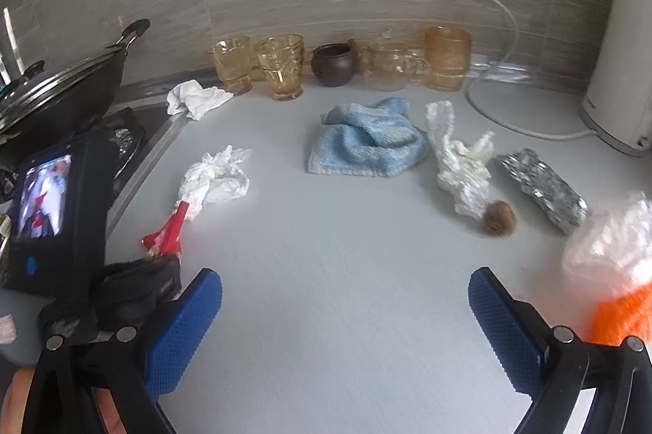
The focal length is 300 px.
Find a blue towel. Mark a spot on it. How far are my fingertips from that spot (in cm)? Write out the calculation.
Where the fingertips would meet: at (346, 269), depth ≈ 12.9 cm
Blue towel: at (373, 140), depth ≈ 30.2 cm
Forward = object depth − fingertip depth = 30.2 − 12.9 = 17.3 cm
Right of the fingertips ≈ 2.9 cm
Down from the fingertips ≈ -8.5 cm
Straight-line distance = √(forward² + right² + down²) = √(17.3² + 2.9² + (-8.5)²) = 19.5 cm
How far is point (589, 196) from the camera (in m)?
0.26
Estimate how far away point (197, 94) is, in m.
0.43
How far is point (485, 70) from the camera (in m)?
0.44
